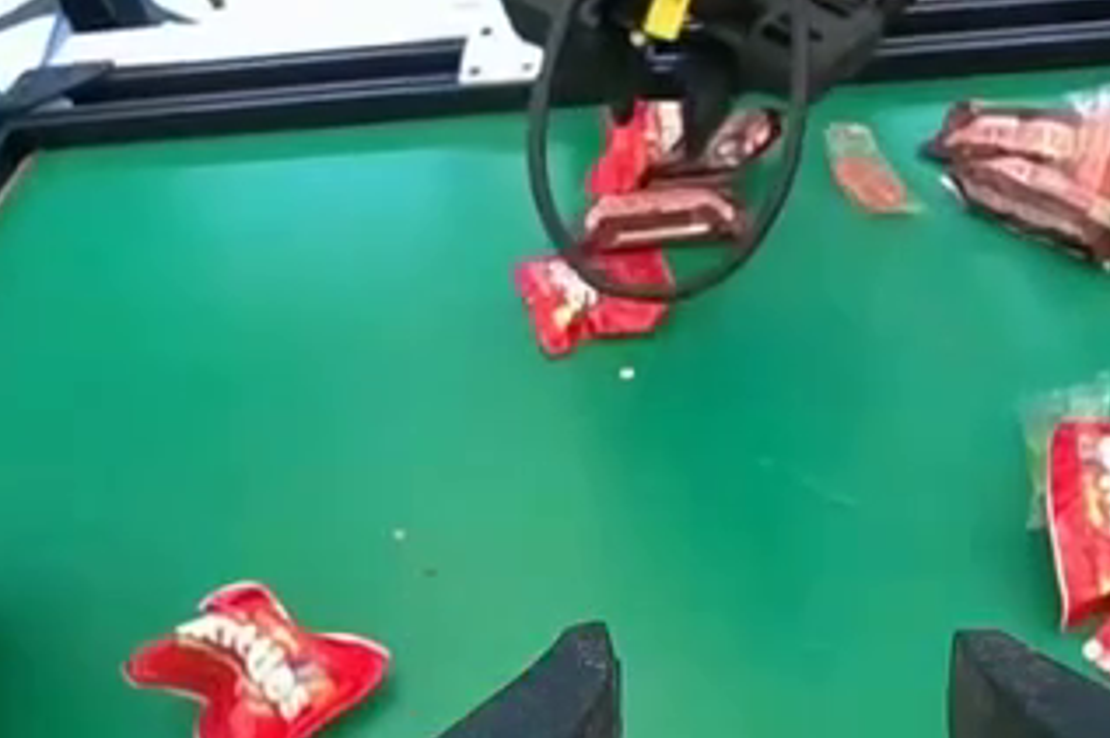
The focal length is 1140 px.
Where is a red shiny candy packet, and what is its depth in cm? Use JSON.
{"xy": [278, 676], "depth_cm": 37.1}
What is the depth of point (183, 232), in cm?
60.7
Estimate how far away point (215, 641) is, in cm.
37.3
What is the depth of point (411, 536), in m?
0.440
